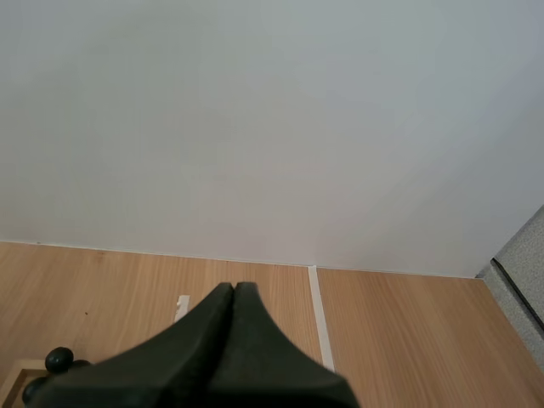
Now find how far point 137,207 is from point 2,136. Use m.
0.14m.
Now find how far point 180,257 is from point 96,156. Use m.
0.17m.
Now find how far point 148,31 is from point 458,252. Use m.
0.46m.
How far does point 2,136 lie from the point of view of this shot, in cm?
31cm.
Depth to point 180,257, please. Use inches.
17in.
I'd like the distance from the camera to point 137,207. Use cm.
37cm.
